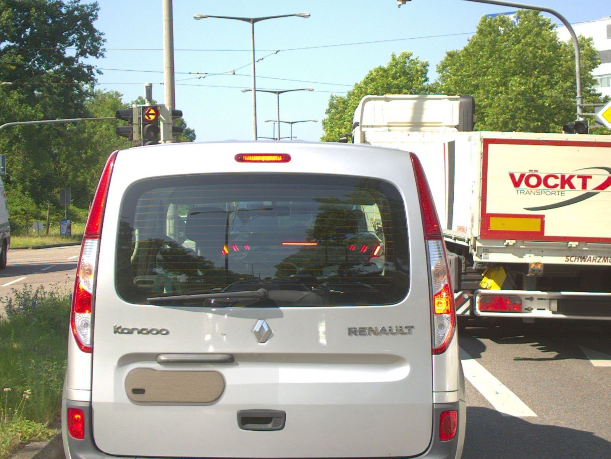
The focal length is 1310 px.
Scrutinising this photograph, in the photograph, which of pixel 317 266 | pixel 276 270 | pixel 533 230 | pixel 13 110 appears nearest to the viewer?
pixel 317 266

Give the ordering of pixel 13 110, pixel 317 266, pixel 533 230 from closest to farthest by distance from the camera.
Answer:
pixel 317 266 < pixel 533 230 < pixel 13 110

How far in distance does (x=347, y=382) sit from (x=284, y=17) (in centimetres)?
5546

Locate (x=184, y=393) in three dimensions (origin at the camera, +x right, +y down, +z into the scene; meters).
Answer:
(-0.50, 0.68, 5.44)

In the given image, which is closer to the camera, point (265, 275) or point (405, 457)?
point (405, 457)

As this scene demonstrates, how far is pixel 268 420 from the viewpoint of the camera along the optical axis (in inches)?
208

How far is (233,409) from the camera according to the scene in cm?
552

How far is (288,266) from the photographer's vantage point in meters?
5.32

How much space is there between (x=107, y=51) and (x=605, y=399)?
66649mm

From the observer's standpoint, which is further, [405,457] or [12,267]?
[12,267]

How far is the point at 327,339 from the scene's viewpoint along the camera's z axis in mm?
5342

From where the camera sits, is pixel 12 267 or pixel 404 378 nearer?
pixel 404 378

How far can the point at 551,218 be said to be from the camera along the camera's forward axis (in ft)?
40.8

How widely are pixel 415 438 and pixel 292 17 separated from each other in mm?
55637

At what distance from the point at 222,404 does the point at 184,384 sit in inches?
7.1

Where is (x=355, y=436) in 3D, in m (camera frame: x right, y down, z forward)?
(0.20, 0.83, 5.31)

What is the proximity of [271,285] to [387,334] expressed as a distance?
52cm

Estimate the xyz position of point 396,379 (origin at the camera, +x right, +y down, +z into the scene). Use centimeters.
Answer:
(37, 61, 537)

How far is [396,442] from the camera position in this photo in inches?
211

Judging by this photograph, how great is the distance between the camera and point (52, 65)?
73.5 meters

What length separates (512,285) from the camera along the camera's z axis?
13.2 meters

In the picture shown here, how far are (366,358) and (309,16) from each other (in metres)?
55.7

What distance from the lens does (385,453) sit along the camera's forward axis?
5.36m
